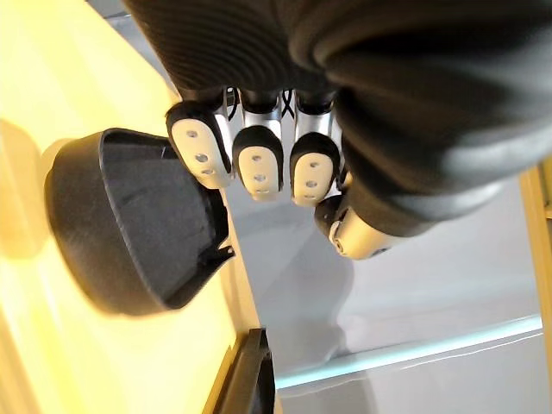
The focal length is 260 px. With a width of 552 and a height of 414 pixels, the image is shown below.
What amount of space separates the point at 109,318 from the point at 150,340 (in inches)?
1.85

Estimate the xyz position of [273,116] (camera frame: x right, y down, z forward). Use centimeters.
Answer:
(-0.6, -4.7, 12.3)

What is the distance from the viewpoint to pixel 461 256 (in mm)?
890

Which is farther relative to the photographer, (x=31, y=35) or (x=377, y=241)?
(x=31, y=35)

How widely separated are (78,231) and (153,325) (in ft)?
0.34

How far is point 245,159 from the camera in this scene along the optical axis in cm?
9.9

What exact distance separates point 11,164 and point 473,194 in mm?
192

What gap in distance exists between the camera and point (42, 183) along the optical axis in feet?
0.47

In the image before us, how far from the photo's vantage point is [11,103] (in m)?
0.13

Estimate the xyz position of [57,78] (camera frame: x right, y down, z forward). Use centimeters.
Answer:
(-14.4, -8.7, 16.2)

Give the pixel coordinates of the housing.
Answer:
(128, 225)

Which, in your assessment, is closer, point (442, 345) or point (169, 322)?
point (169, 322)

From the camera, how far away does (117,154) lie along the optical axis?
20.9cm

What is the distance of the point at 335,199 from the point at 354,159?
38 mm

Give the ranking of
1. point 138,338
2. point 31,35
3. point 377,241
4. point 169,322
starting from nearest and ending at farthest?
point 377,241, point 31,35, point 138,338, point 169,322

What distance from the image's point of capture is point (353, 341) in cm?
91.8

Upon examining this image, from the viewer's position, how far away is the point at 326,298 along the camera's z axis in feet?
2.95

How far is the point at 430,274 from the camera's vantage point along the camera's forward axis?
898 mm
